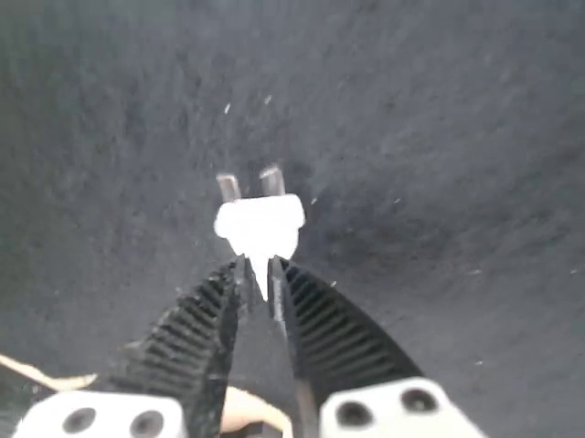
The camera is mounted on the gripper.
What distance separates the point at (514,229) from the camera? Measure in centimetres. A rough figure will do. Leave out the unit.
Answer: 13
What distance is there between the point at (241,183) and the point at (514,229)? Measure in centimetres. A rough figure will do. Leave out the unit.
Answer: 8
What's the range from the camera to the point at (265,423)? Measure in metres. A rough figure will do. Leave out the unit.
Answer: 0.18
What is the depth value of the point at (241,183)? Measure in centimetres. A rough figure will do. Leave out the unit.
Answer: 12
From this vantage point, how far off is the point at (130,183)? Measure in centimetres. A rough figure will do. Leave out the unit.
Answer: 13
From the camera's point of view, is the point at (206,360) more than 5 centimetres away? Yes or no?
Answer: Yes.
